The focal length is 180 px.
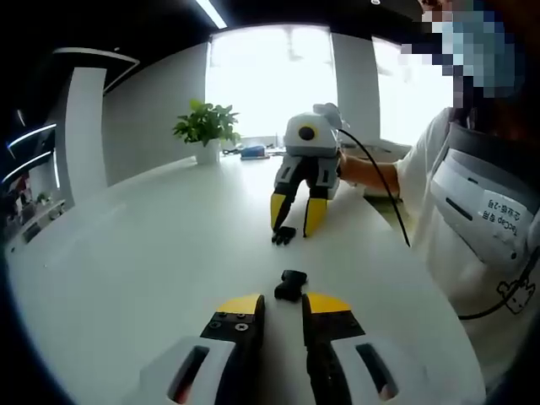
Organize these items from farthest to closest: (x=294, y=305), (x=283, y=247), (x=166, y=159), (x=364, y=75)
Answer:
1. (x=166, y=159)
2. (x=364, y=75)
3. (x=283, y=247)
4. (x=294, y=305)

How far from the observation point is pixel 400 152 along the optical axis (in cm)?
196.2

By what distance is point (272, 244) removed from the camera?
0.677 ft

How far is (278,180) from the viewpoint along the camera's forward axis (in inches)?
9.99

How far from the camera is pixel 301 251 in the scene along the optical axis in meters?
0.192

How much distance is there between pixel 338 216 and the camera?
267 mm

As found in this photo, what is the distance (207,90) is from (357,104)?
208.5 cm

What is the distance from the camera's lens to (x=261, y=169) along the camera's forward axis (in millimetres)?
648

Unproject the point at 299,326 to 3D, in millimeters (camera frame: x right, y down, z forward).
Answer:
(15, 82, 108)

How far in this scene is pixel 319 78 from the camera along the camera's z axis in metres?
1.857

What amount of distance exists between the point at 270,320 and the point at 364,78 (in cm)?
273.6

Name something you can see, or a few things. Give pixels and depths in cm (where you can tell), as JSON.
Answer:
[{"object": "buckle", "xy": [283, 236], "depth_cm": 21.3}, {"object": "potted plant", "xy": [207, 128], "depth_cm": 80.8}, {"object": "white table", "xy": [126, 253]}]

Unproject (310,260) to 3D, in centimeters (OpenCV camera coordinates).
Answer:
(3.3, 5.0, 17.7)

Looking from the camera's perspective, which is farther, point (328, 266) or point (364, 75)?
point (364, 75)

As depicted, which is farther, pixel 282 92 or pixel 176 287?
pixel 282 92

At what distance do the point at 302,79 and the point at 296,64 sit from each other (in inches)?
10.16

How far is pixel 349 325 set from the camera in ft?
0.217

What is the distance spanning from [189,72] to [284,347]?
10.055ft
